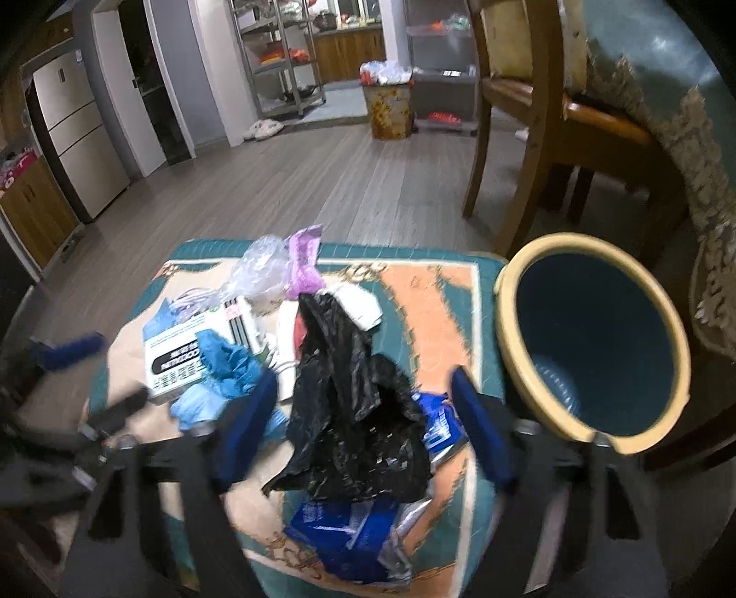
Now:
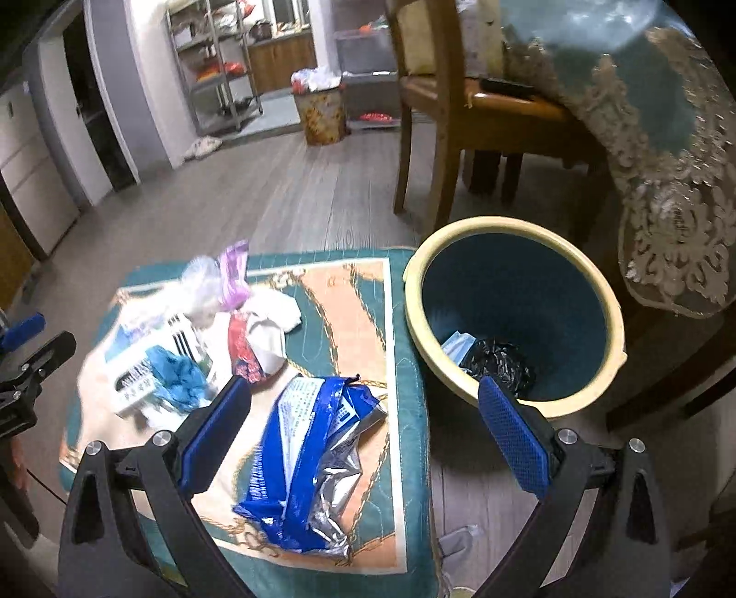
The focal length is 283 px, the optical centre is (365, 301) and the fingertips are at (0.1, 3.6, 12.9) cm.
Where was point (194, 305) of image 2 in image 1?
[256, 288]
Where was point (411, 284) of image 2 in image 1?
[505, 296]
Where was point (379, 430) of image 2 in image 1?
[458, 454]
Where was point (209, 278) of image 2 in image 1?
[276, 260]
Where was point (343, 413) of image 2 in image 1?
[434, 436]
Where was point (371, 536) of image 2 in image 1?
[429, 565]
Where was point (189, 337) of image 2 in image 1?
[248, 324]
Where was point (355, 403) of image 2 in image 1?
[449, 426]
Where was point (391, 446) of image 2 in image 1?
[468, 472]
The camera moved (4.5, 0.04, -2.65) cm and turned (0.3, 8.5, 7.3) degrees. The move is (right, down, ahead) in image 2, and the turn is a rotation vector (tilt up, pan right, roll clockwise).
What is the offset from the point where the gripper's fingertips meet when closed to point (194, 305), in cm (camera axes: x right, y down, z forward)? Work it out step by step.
In image 1: (256, 288)
Lens distortion: too large to triangulate
Depth: about 28.8 cm
Right of the camera: about -20.1 cm
Down from the camera: about 0.5 cm
From the fingertips = (right, down, depth) - fingertips = (-20.1, 0.5, 28.8) - (0.1, 3.6, 12.9) = (-20.2, -3.1, 15.9) cm
Between the fingers? no
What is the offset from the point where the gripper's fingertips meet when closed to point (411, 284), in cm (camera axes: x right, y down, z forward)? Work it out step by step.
In image 1: (505, 296)
Lens distortion: too large to triangulate
Depth: about 27.5 cm
Right of the camera = (x - centre x) * depth / focal length = (411 - 365) * 27.5 / 283 = 4.5 cm
Down from the camera = (y - centre y) * depth / focal length = (284 - 301) * 27.5 / 283 = -1.7 cm
From the fingertips = (right, down, depth) - fingertips = (4.5, -1.7, 27.5) - (0.1, 3.6, 12.9) = (4.4, -5.3, 14.6) cm
Between the fingers? no
